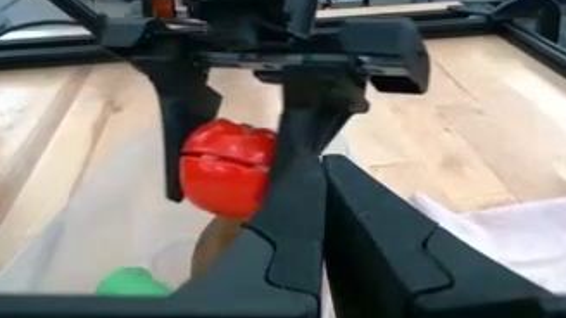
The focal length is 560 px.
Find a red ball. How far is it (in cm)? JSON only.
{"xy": [225, 158], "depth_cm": 27.0}
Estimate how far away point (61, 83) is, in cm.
67.2
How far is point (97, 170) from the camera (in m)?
0.475
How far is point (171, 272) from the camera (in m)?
0.352
